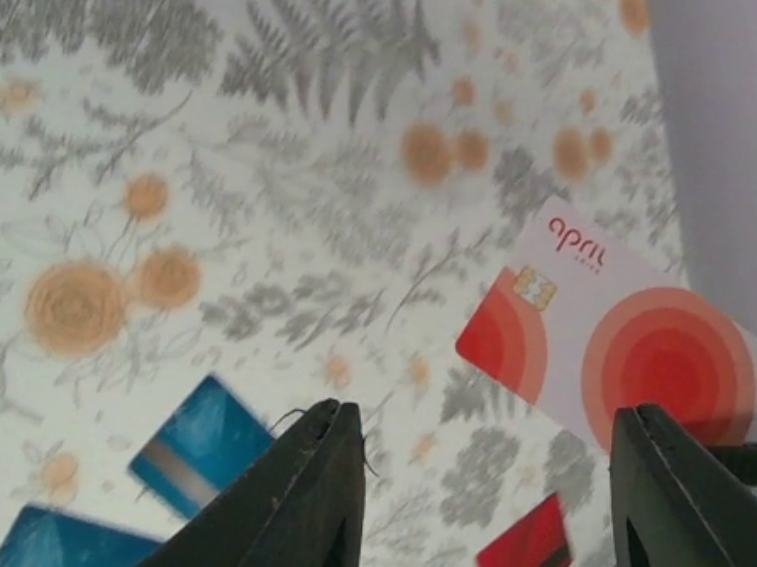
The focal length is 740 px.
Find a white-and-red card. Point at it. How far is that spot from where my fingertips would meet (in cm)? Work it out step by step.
Where the fingertips would meet: pixel (491, 440), depth ≈ 9.5 cm
White-and-red card: pixel (602, 339), depth ≈ 20.2 cm
Ahead = object depth - fingertip depth = 20.2 - 9.5 = 10.7 cm
Right of the fingertips ≈ 3.3 cm
Down from the fingertips ≈ 1.1 cm
Straight-line distance = sqrt(ahead^2 + right^2 + down^2) = sqrt(10.7^2 + 3.3^2 + 1.1^2) = 11.3 cm
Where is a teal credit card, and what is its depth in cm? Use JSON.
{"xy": [212, 439], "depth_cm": 34.2}
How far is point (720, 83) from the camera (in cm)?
71.1
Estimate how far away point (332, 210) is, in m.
0.41
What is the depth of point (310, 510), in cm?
7.1
